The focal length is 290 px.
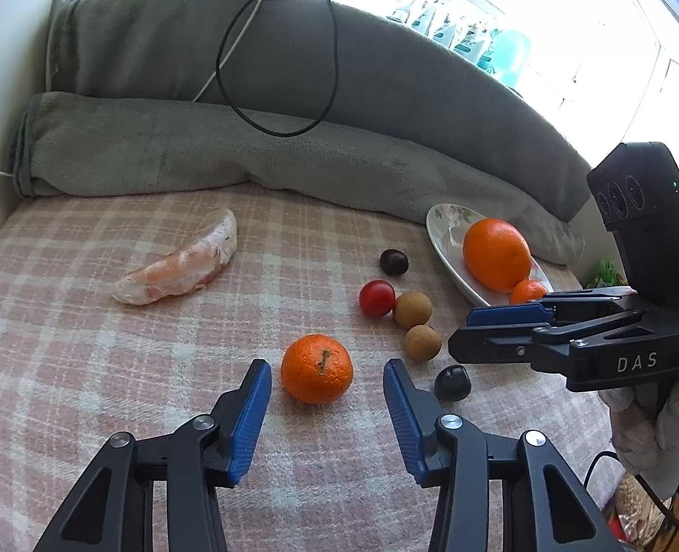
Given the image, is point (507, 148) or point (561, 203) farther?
point (561, 203)

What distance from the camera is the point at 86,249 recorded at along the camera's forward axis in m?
0.155

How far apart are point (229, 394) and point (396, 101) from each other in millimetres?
304

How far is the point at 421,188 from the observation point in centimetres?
30.3

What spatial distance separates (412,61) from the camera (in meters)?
0.235

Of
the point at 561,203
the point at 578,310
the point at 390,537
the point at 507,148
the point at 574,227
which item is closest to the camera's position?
the point at 390,537

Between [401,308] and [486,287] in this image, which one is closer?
[401,308]

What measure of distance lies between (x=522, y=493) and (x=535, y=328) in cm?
8.5

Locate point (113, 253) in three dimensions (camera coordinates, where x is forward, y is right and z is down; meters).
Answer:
(0.163, -0.159, -0.018)

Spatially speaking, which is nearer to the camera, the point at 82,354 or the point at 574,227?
the point at 82,354

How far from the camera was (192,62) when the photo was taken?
0.645 feet

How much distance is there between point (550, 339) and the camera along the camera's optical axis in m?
0.101

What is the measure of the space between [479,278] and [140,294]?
27.7 centimetres

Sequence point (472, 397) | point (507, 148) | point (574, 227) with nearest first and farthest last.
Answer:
point (472, 397) < point (507, 148) < point (574, 227)

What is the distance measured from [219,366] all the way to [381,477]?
0.106 meters

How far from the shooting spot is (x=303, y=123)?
251mm

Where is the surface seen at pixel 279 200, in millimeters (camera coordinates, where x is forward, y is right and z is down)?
(265, -56, -71)

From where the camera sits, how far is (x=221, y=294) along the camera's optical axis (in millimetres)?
177

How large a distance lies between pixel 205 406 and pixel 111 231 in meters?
0.157

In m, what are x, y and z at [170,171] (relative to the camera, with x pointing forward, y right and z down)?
(0.215, -0.146, -0.094)

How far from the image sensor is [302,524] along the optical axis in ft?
0.324

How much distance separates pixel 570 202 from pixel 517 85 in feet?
1.142

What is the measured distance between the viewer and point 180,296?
0.164 meters
